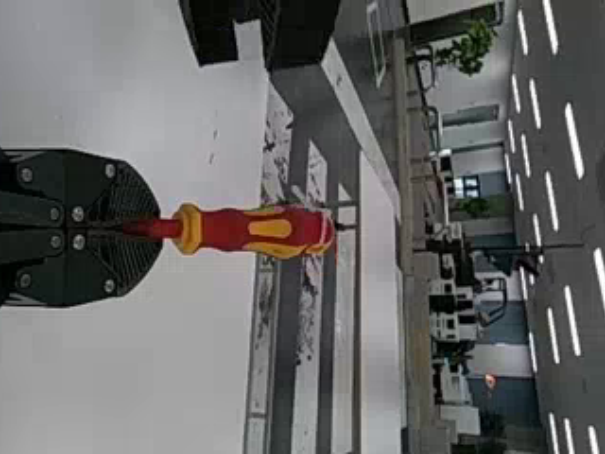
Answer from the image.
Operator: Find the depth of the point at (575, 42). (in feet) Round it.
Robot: 20 ft
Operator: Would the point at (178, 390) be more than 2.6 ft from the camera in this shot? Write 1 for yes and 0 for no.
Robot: 0
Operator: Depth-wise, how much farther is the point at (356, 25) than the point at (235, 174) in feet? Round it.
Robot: 15 ft
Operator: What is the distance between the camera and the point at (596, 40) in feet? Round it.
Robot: 17 ft
